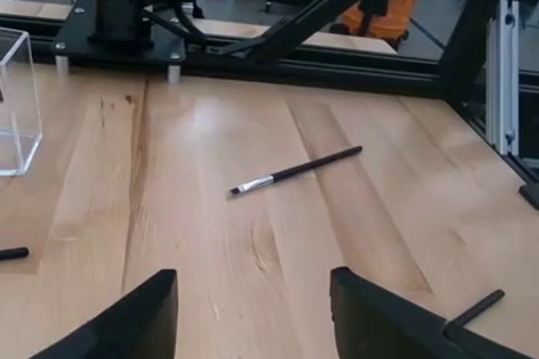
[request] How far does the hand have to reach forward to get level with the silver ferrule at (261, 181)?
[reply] Roughly 212 mm.
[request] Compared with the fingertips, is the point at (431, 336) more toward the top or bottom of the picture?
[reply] Bottom.
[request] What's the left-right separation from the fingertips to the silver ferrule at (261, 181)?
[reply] Right: 22 mm.
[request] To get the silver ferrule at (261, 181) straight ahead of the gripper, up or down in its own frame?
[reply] Down.
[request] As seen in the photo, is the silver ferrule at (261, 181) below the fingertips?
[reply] No.
